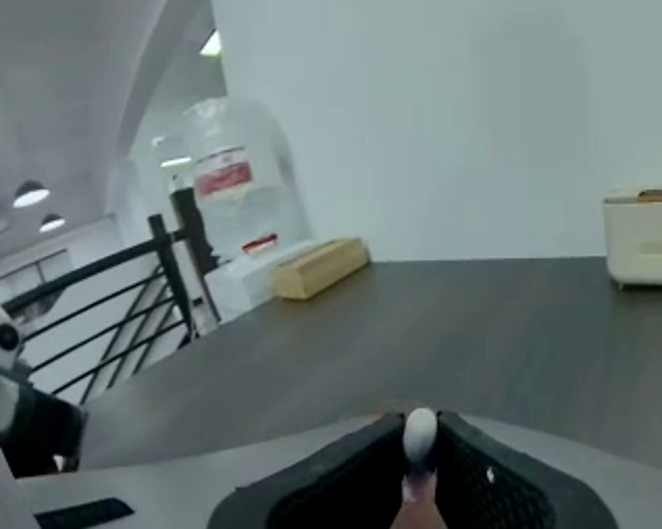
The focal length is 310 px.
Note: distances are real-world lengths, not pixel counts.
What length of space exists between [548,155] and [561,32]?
213mm

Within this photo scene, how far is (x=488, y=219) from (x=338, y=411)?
463 mm

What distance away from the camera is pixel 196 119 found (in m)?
0.842

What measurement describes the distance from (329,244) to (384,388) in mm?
571

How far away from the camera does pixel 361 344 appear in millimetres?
459

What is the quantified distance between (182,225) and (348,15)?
73.90 inches

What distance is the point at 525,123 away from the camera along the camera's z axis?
17.62 inches

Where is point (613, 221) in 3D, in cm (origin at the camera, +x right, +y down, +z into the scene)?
(36.1, -5.7, 29.9)

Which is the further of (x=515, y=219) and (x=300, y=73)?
(x=300, y=73)

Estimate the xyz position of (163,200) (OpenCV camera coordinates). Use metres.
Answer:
(-2.403, -0.876, 4.376)

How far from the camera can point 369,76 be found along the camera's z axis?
657 mm

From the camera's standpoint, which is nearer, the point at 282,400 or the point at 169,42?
the point at 282,400

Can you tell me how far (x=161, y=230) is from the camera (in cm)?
329.2

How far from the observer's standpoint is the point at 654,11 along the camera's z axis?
0.221 metres

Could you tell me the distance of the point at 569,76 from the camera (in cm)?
36.2

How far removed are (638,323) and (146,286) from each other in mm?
3786

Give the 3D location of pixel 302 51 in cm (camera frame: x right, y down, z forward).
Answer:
(-10.2, -58.4, 78.5)

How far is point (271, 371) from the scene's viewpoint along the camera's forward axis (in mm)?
469

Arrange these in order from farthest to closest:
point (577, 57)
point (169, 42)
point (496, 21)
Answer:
point (169, 42) > point (496, 21) > point (577, 57)

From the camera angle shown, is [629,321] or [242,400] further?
[242,400]

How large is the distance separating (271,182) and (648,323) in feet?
2.977

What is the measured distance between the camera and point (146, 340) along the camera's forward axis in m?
2.968

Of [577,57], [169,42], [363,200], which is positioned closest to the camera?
[577,57]
